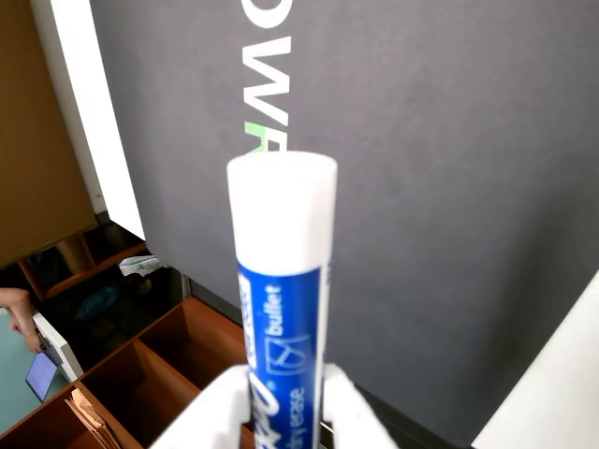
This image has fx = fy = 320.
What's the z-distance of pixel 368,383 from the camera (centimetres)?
About 31.9 centimeters
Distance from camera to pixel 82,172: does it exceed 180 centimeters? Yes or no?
No
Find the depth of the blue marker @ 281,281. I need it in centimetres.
About 8.3 centimeters
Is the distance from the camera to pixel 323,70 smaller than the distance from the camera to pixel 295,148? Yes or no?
Yes
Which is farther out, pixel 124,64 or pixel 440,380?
Pixel 124,64
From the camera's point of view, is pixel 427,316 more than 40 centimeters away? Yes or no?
No
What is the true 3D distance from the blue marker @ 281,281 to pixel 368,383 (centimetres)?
About 28.3 centimeters
